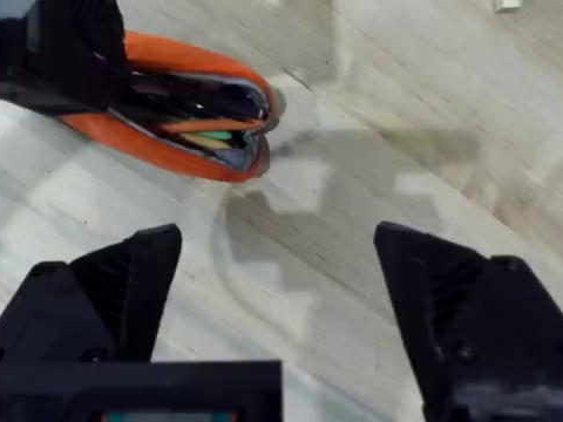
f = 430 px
Where along the depth axis is pixel x=432, y=122, counting from the camera in centimetres? Number only. 38.7
Pixel x=367, y=56 is how far from the camera in centimetres? Number only. 38.0
Not the pixel distance, the real one: how far is pixel x=556, y=111 from pixel x=258, y=29 in centimetres? Number only. 27.4
What is the direct line distance between pixel x=432, y=122 and pixel x=367, y=56 in centimetres? Number only. 8.3
What's the range from the camera to pixel x=556, y=111 in centimetres? Number only. 38.2
Estimate how far pixel x=189, y=28 lies from pixel x=400, y=127 in the physical scene. Give it in centimetres. Number only. 21.0
